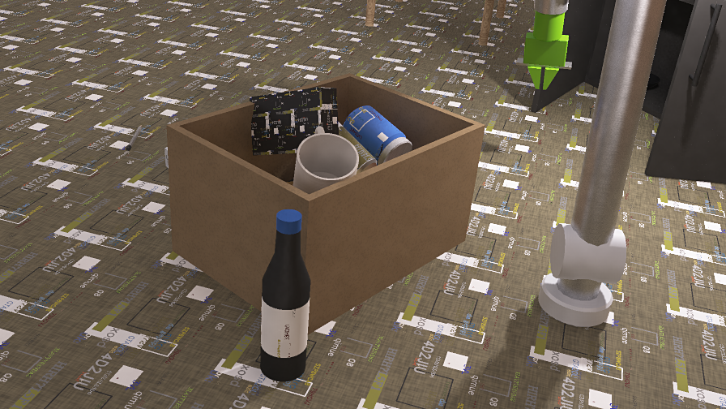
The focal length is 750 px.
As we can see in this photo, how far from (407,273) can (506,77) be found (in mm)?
1084

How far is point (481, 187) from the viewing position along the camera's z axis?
150.7cm

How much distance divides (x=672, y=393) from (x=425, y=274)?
40.2 centimetres

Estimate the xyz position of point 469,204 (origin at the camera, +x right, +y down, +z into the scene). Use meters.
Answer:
(0.182, 0.001, 1.281)

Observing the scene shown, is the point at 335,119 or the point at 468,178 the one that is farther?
the point at 468,178

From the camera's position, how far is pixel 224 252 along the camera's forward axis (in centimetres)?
111.4

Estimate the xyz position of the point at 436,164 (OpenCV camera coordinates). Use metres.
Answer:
(0.112, -0.061, 1.146)

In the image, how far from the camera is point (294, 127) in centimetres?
115.0

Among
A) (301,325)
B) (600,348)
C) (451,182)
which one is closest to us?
(301,325)

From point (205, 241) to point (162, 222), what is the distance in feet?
0.606

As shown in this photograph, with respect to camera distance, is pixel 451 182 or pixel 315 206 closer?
pixel 315 206

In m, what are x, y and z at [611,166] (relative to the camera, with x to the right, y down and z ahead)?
(0.345, -0.052, 1.044)

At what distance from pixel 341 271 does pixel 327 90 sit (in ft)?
0.891

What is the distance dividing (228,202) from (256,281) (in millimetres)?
121

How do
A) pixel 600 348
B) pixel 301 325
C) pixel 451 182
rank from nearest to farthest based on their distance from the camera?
pixel 301 325 → pixel 600 348 → pixel 451 182

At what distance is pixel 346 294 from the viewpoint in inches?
43.09

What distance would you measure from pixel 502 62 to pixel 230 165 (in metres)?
1.401

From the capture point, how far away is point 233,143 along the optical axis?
47.63 inches

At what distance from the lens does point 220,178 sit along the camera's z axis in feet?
3.473

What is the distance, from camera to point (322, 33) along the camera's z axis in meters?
2.352

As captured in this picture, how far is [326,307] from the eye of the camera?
1.067 m

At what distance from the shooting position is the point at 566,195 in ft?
4.954

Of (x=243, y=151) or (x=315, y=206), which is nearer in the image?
(x=315, y=206)
